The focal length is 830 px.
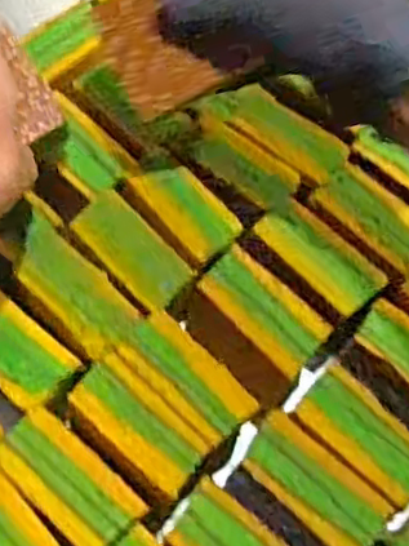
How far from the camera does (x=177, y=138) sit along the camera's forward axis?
1.603 ft

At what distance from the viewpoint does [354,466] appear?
431 mm

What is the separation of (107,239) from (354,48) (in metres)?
0.169

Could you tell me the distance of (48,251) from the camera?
1.487ft

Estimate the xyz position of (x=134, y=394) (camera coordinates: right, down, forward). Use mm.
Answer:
(-36, 61, 431)

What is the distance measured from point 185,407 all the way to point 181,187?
12.5 cm

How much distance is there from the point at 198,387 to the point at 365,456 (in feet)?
0.292

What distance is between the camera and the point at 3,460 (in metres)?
0.411

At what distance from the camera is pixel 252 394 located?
0.436 meters

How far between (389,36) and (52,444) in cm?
25.3

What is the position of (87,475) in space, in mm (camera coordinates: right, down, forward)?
(-58, 98, 414)

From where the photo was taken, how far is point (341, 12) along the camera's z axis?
38.3cm

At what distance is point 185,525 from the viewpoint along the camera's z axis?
0.411 meters

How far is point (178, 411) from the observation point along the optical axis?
42.9cm

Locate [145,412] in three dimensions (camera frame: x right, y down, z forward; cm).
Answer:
(-3.1, 7.0, 42.8)

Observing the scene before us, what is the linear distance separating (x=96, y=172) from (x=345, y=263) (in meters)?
0.150

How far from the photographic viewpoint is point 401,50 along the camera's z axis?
1.225 ft

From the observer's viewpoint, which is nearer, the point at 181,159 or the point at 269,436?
the point at 269,436

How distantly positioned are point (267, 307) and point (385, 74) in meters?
0.143
